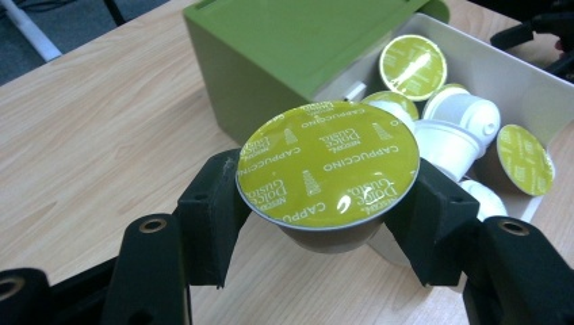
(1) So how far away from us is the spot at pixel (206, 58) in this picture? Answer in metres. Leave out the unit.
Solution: 0.223
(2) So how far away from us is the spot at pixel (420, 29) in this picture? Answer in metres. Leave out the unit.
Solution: 0.226
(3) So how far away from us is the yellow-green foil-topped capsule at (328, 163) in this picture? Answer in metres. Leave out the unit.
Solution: 0.083
